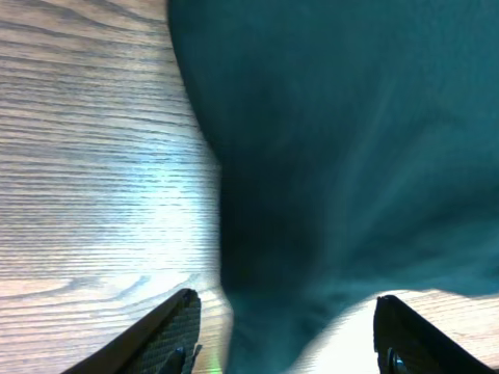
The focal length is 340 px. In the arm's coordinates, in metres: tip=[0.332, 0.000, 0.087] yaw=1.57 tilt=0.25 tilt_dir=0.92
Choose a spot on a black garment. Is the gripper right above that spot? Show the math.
Black garment: at (410, 118)
Going straight down, the gripper lands at: (251, 149)
Error right in the image ≈ 0.084 m
Error up in the image ≈ 0.012 m
Image right, in the arm's axes = (cos(yaw), sin(yaw)) = (cos(1.57), sin(1.57)) = (0.001, 1.000)
Image up, in the arm's axes = (-sin(yaw), cos(yaw)) = (-1.000, 0.001)
Move = error right · image right + error up · image up = 0.084 · (0.001, 1.000) + 0.012 · (-1.000, 0.001) = (-0.012, 0.084) m
Target = tip + move = (0.332, 0.000) + (-0.012, 0.084) = (0.320, 0.084) m
Length of the move = √((-0.012)² + 0.084²) = 0.085 m
Lined up (within 0.02 m)? 0.085 ≥ 0.02, so no
